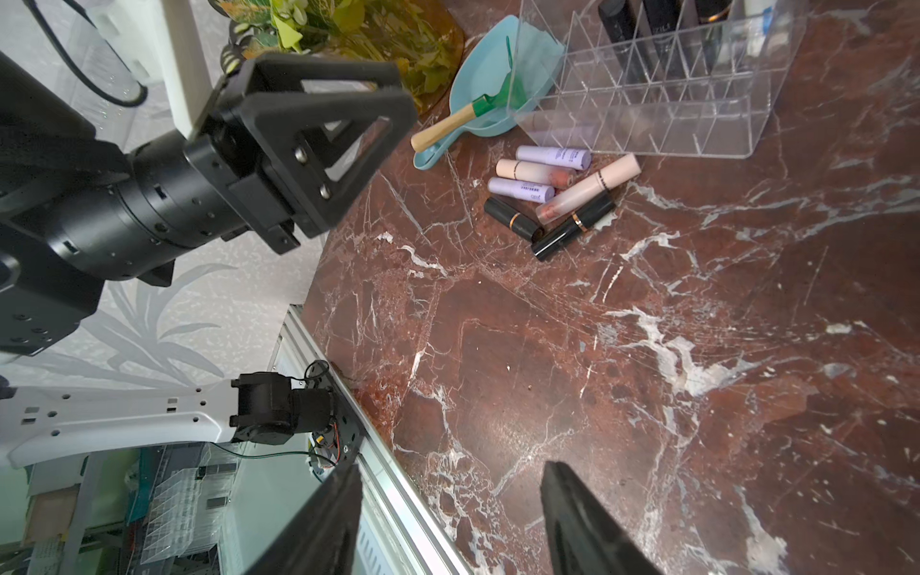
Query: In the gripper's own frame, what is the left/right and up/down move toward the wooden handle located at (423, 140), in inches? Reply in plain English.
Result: In the gripper's own frame, pointing the fingers straight at the wooden handle located at (423, 140) calls for a shift of 1.4 inches to the left and 2.4 inches up.
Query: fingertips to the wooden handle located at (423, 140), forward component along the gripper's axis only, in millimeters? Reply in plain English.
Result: Depth-wise, along the approach, the wooden handle located at (423, 140) lies in front of the fingers by 390 millimeters.
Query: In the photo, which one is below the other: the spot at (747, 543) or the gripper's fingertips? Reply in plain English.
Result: The spot at (747, 543) appears below the gripper's fingertips in the photo.
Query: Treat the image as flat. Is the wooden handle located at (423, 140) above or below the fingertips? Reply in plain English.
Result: In the image, the wooden handle located at (423, 140) is above the fingertips.
